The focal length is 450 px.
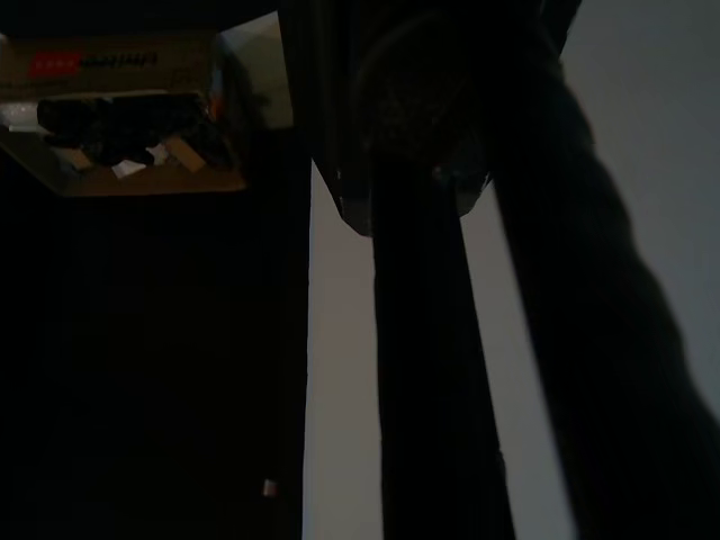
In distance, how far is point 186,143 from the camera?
86.7cm

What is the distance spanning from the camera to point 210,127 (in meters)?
0.840

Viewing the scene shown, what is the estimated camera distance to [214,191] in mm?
899

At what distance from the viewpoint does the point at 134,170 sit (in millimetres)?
923

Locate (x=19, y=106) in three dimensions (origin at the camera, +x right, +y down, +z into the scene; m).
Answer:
(-0.574, -0.287, 0.742)

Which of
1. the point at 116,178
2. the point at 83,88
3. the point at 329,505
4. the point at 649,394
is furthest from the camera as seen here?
the point at 116,178

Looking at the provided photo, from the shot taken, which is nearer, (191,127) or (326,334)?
(326,334)

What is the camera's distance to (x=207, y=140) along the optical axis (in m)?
0.860

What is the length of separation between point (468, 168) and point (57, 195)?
1079 mm

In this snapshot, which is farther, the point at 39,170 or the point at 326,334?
the point at 39,170

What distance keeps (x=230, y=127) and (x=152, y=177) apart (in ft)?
0.736

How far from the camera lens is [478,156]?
6.7 cm

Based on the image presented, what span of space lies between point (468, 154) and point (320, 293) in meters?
0.473

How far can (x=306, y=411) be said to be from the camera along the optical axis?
0.486 m

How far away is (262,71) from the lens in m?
0.848

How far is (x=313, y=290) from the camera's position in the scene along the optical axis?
53.6cm

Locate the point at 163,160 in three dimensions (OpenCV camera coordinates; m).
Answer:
(-0.409, -0.241, 0.915)

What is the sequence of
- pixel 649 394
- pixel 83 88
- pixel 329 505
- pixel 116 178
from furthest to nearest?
pixel 116 178
pixel 83 88
pixel 329 505
pixel 649 394

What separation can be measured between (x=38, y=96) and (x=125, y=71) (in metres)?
0.145

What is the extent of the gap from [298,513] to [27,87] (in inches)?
31.38

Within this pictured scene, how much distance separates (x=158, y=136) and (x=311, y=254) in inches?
18.82

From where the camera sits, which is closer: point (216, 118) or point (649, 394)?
point (649, 394)

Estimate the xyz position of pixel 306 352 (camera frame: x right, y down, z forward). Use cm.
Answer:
(-6.3, 8.5, 50.9)
